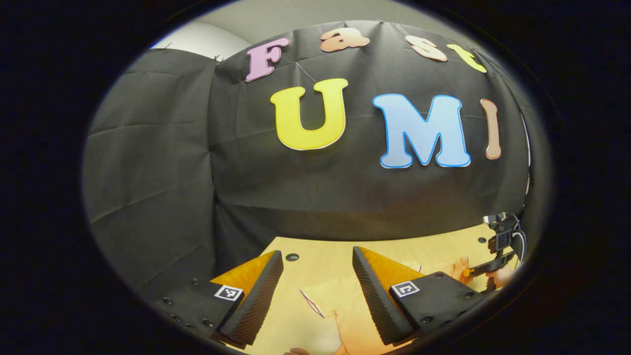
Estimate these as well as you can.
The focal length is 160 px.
(1) Quick sanity check: the surface at (195, 105) more than 35 centimetres out from the camera? Return a boolean.
Solution: True
(2) What's the range from the camera to the surface at (279, 114)?
Solution: About 63.0 centimetres.
(3) Less than 30 centimetres between the lens and the surface at (306, 205)? Return a boolean.
Solution: False
(4) Depth of the surface at (270, 277) from the viewer?
Solution: About 10.0 centimetres.
